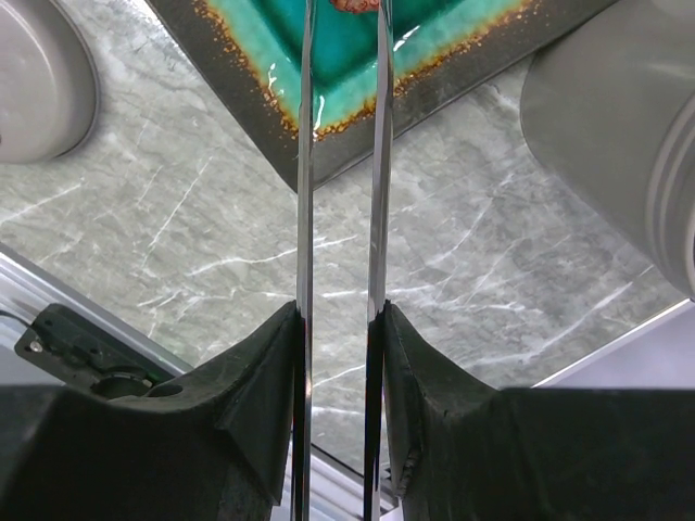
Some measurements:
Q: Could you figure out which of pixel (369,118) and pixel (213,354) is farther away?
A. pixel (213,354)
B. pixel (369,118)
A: A. pixel (213,354)
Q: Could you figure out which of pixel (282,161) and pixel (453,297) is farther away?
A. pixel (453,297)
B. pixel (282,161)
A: A. pixel (453,297)
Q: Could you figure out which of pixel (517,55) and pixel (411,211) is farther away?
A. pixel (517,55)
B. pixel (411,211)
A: B. pixel (411,211)
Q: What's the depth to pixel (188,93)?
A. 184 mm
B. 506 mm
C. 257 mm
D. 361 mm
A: C. 257 mm
